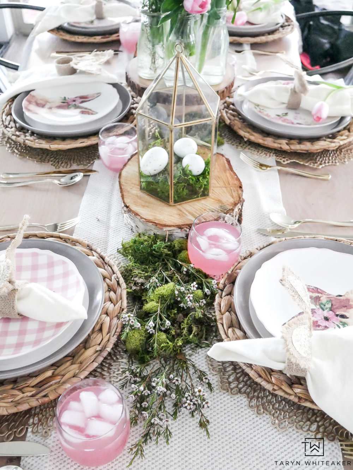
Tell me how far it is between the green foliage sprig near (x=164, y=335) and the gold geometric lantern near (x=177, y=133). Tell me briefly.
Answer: Roughly 33.6 centimeters.
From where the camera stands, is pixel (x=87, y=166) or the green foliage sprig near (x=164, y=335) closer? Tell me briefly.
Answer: Closer: the green foliage sprig near (x=164, y=335)
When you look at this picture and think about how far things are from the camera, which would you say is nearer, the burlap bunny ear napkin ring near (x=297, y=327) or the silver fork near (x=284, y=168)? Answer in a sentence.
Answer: I'd say the burlap bunny ear napkin ring.
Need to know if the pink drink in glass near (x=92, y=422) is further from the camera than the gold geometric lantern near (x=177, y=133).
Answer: no
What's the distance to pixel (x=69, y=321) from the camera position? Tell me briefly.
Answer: Looks like 80.5 centimeters.
